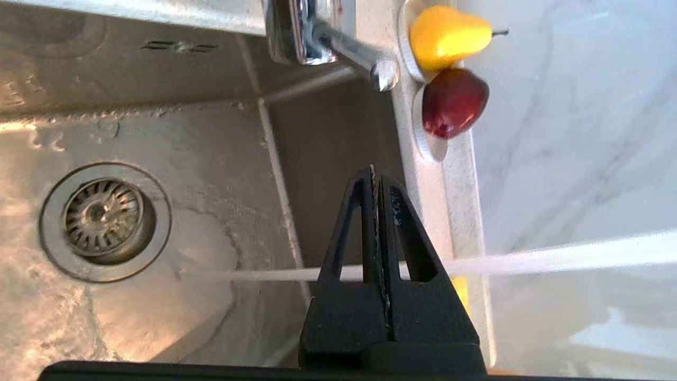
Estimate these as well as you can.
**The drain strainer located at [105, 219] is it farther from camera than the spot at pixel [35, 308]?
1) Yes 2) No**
1) Yes

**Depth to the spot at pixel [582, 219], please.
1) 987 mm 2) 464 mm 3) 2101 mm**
2) 464 mm

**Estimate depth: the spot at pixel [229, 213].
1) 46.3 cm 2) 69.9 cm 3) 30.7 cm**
1) 46.3 cm

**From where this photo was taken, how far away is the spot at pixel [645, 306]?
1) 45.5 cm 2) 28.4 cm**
1) 45.5 cm

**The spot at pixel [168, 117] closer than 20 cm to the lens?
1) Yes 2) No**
2) No

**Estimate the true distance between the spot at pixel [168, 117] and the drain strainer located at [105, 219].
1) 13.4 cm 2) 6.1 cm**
1) 13.4 cm

